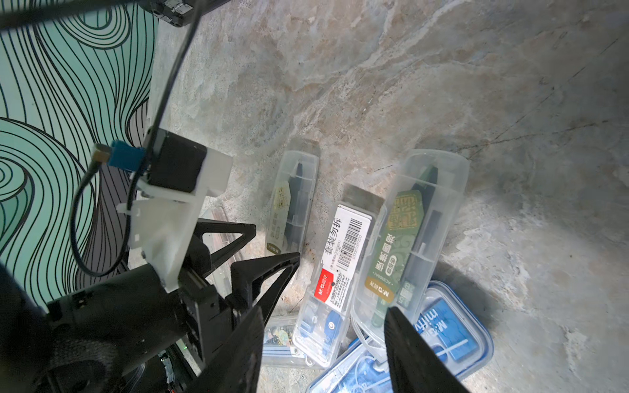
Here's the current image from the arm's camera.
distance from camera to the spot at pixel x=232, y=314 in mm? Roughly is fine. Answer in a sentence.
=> By my estimate, the spot at pixel x=232, y=314 is 160 mm from the camera.
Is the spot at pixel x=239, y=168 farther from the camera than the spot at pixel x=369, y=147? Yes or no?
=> Yes.
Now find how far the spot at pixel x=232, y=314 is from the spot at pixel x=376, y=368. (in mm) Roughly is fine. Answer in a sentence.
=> The distance from the spot at pixel x=376, y=368 to the spot at pixel x=232, y=314 is 115 mm.
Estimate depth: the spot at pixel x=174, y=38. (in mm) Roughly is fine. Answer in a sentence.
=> By my estimate, the spot at pixel x=174, y=38 is 384 mm from the camera.
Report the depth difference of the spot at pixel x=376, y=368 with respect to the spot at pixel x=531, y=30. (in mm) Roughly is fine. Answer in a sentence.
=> The distance from the camera to the spot at pixel x=376, y=368 minus the distance to the spot at pixel x=531, y=30 comes out to 32 mm.
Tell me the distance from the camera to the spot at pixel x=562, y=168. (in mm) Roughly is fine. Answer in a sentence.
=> The spot at pixel x=562, y=168 sits 128 mm from the camera.
